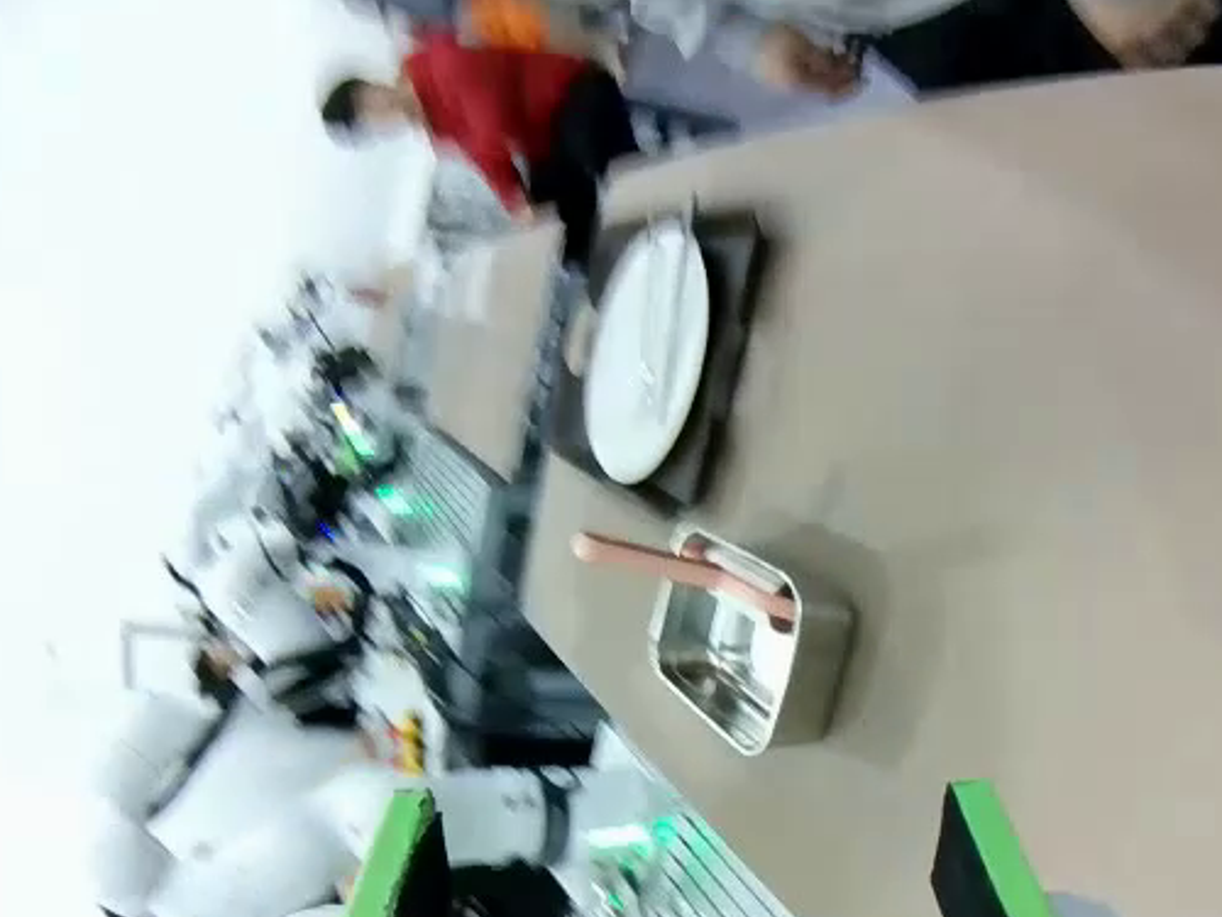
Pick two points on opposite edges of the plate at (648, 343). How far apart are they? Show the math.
Real size: about 26.7 cm
Edges: (620, 480), (675, 224)
Size in pixels = sqrt((675 - 620)^2 + (480 - 224)^2) = 262 px
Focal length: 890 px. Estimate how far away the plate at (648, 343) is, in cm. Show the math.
Depth = focal length * real size / size in pixels = 890 * 26.7 / 262 = 90.7 cm
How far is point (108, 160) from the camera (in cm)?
320.6
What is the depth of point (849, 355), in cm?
62.6
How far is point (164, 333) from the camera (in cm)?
363.6
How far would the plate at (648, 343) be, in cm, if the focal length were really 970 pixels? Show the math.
Depth = focal length * real size / size in pixels = 970 * 26.7 / 262 = 98.9 cm
